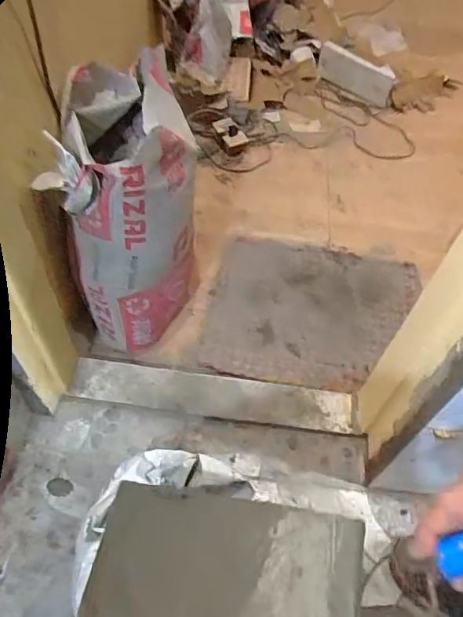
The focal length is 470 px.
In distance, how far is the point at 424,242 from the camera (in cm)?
122.9

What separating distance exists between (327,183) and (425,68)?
2.294 feet

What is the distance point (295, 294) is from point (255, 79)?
82.2 centimetres

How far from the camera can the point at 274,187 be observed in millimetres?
1329

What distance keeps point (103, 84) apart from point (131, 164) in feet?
1.03

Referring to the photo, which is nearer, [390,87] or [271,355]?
[271,355]

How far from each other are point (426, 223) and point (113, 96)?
0.85m

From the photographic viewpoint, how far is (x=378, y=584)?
77.9 cm

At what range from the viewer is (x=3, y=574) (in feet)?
2.45

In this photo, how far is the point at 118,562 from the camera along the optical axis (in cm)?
48.7

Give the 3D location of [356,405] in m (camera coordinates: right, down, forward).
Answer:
(0.250, 0.194, 0.931)

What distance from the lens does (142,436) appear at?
89.4 cm

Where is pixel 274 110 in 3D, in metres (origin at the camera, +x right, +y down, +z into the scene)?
(0.137, -0.636, 1.497)

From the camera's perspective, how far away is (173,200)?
77.9 cm

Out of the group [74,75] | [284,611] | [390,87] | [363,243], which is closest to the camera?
[284,611]

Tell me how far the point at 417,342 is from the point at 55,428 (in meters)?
0.66

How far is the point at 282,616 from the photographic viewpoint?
288mm

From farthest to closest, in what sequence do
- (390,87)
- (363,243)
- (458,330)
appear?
(390,87) → (363,243) → (458,330)

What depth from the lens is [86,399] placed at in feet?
2.99

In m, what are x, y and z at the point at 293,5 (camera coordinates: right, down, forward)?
(0.215, -1.047, 1.609)

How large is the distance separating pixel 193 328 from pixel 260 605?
29.94 inches

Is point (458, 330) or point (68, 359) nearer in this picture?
point (458, 330)

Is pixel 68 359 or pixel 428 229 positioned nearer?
pixel 68 359
